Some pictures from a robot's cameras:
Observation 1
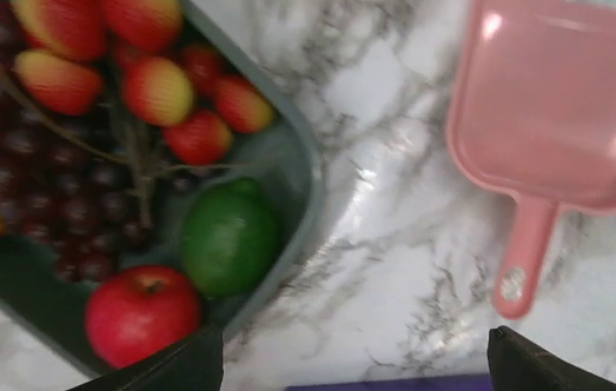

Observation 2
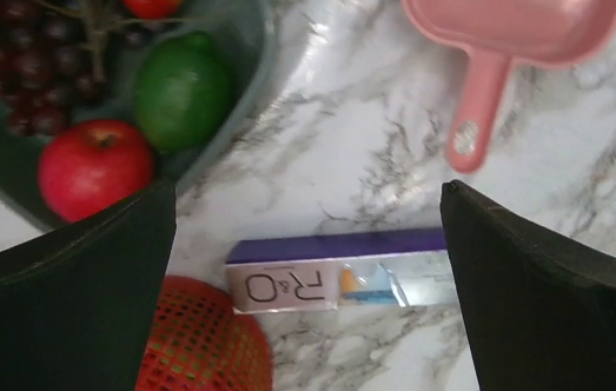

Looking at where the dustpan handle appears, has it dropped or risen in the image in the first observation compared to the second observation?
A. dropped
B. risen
A.
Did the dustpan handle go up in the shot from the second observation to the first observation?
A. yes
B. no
B.
